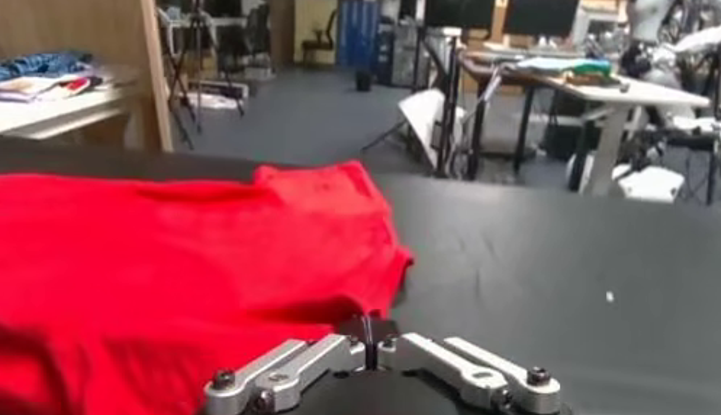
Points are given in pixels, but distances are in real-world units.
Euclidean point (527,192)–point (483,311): 11.0 inches
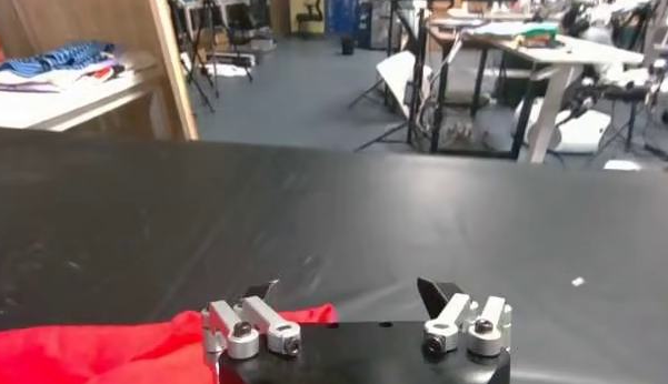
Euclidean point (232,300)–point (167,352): 2.8 inches
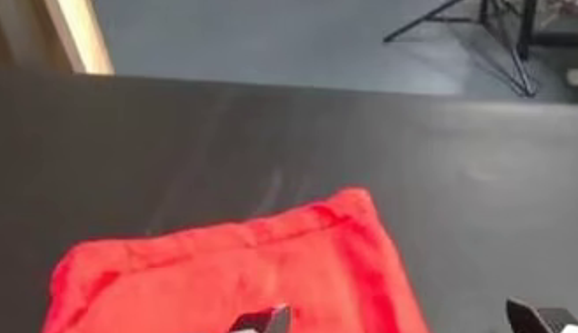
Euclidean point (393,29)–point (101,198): 86.0 inches
